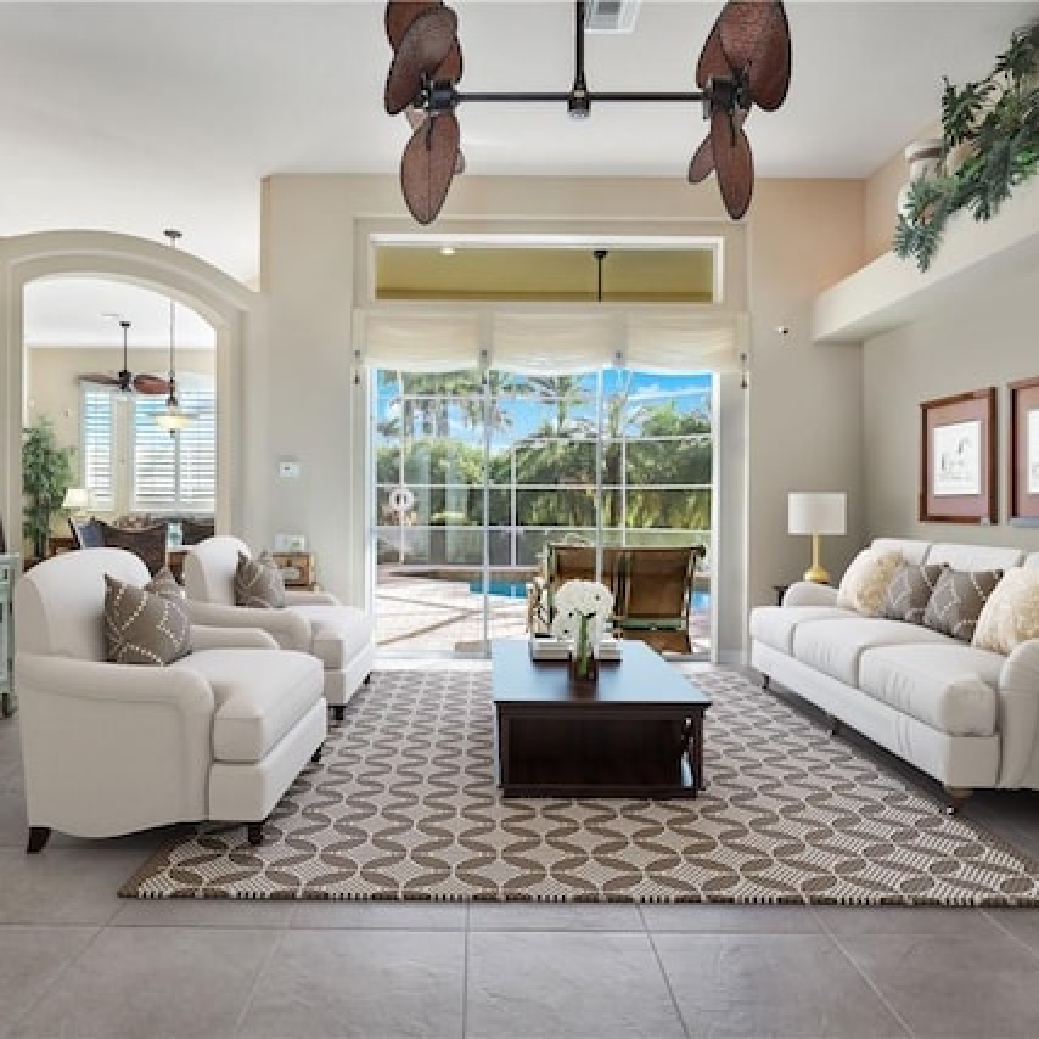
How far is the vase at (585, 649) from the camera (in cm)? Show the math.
Edge pixels: (581, 614), (584, 684)
Physical span ≈ 32.1 cm
Apparent span = √((584 − 581)² + (684 − 614)²) = 70 px
Focal length ≈ 870 px
Depth = focal length × physical span / apparent span = 870 × 32.1 / 70 = 399.0 cm
